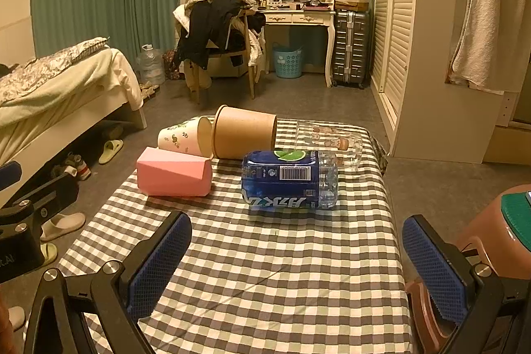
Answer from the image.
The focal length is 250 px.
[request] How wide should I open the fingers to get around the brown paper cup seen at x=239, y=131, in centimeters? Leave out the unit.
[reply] 9.4
